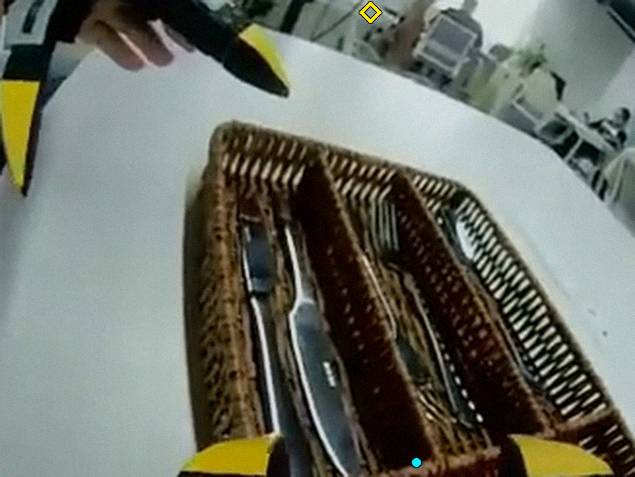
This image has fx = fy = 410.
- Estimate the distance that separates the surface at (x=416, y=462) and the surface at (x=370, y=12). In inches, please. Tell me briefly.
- That's roughly 118.3 in.
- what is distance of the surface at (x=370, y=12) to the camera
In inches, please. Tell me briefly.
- 103.0 in or so.
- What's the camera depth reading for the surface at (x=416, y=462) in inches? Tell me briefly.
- It's roughly 6.3 in from the lens.
